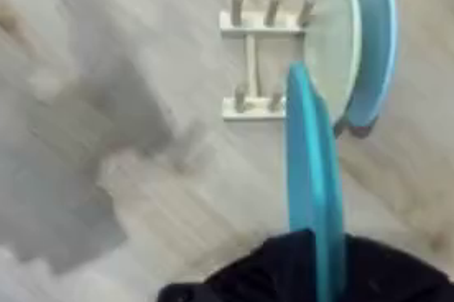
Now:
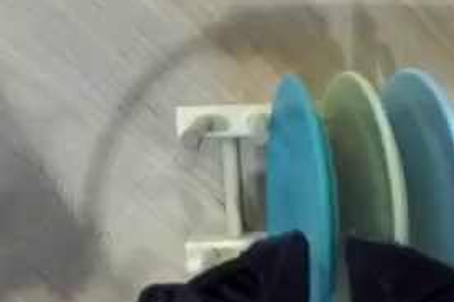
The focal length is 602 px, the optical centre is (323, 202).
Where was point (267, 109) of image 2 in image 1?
[276, 16]
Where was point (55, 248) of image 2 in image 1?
[141, 121]
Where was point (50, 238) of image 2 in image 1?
[138, 114]
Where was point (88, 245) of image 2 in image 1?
[163, 118]
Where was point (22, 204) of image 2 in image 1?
[121, 91]
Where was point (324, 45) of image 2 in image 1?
out of view
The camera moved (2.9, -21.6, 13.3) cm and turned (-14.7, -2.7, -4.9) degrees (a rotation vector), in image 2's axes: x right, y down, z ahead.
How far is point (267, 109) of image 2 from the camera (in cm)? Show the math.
In image 1: (276, 16)
Lens distortion: small
With the camera's turn undone = (276, 16) rotated by (14.7, 2.7, 4.9) degrees = (326, -174)
Shift in y = -174 - 109 = -283 px
Pixels from centre = -174 - 202 = -376 px
Depth = (focal length × move down - pixels from centre × move ahead) / shift = (602 × (-21.6) - (-376) × 13.3) / (-283) = (-13003.2 - (-5000.8)) / (-283) = -8002.4 / (-283) = 28.3 cm
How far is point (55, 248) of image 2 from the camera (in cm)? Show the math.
In image 1: (141, 121)
Lens distortion: small
With the camera's turn undone = (141, 121) rotated by (14.7, 2.7, 4.9) degrees = (174, -59)
Shift in y = -59 - 248 = -307 px
Pixels from centre = -59 - 202 = -261 px
Depth = (focal length × move down - pixels from centre × move ahead) / shift = (602 × (-21.6) - (-261) × 13.3) / (-307) = (-13003.2 - (-3471.3)) / (-307) = -9531.9 / (-307) = 31.0 cm
